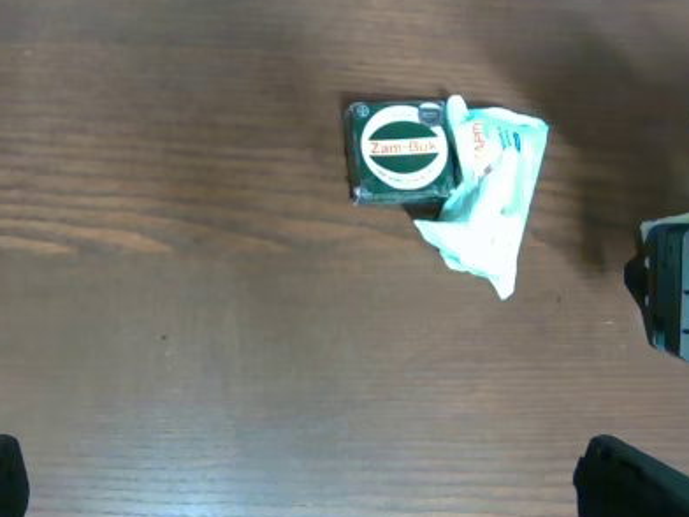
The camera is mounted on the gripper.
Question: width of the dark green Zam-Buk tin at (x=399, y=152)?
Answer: 6.5 cm

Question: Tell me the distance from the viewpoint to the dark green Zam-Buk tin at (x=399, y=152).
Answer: 36.2 cm

